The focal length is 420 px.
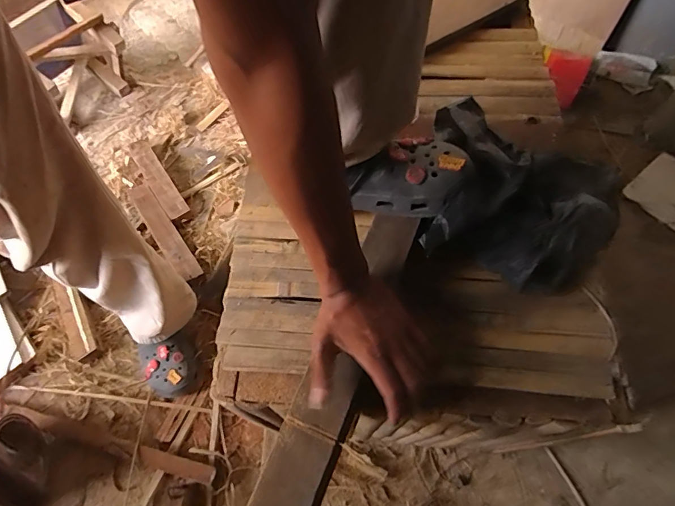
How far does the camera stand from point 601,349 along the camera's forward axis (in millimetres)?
493

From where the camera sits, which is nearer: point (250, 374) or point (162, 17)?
point (250, 374)

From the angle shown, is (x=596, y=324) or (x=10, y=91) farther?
(x=596, y=324)

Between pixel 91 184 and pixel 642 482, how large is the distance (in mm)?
1078

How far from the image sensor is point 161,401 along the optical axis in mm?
857

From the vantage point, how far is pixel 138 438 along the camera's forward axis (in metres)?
0.810

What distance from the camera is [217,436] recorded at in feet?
2.699

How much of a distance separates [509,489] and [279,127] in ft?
2.658

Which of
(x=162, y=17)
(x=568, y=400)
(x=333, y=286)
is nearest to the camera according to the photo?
(x=333, y=286)

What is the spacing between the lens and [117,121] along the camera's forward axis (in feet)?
4.369

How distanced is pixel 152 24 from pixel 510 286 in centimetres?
164.6

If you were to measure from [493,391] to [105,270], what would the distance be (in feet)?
1.984

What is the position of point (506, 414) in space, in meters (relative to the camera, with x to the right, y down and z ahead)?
(0.184, 0.177, 0.464)

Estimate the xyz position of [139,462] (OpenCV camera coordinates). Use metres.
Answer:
(-0.375, 0.397, 0.785)

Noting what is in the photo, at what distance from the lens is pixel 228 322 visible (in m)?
0.513

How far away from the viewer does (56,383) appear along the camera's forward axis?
2.875 ft

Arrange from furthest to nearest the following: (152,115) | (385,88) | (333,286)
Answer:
(152,115)
(333,286)
(385,88)

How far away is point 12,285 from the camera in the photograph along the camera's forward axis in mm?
1005

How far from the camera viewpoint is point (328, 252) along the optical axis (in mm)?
388

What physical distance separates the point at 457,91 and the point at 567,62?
67.9 cm

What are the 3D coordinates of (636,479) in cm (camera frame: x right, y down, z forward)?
(56.8, 43.2, 81.7)

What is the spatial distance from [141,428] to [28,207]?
542mm
